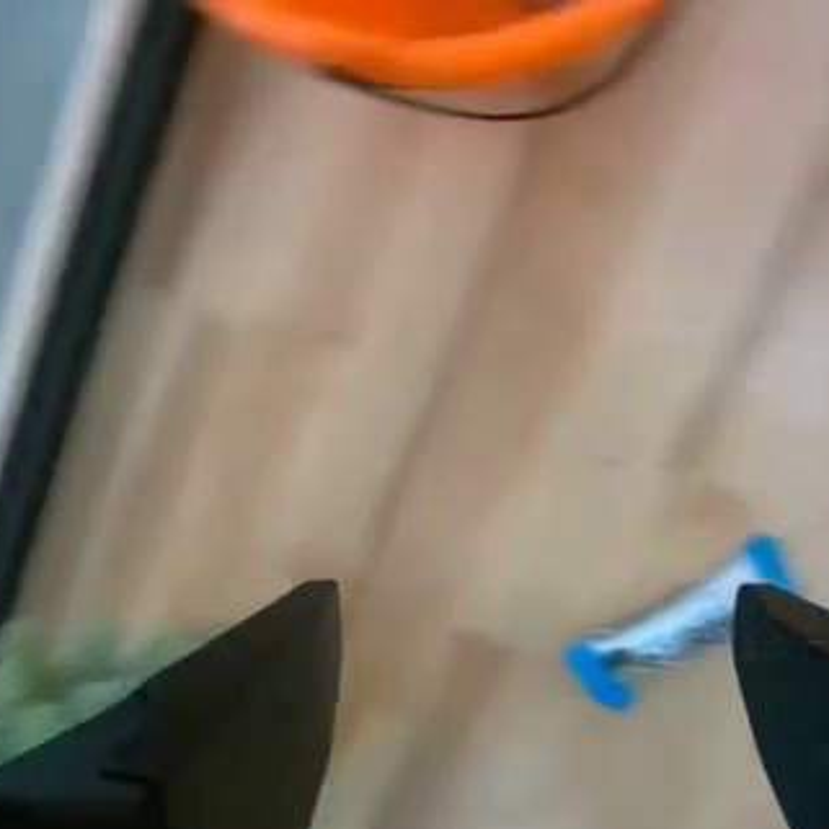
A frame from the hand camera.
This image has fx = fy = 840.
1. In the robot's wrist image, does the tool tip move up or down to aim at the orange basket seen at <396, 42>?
Up
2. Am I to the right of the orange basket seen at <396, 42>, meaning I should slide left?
Yes
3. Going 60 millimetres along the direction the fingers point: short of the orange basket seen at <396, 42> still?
Yes
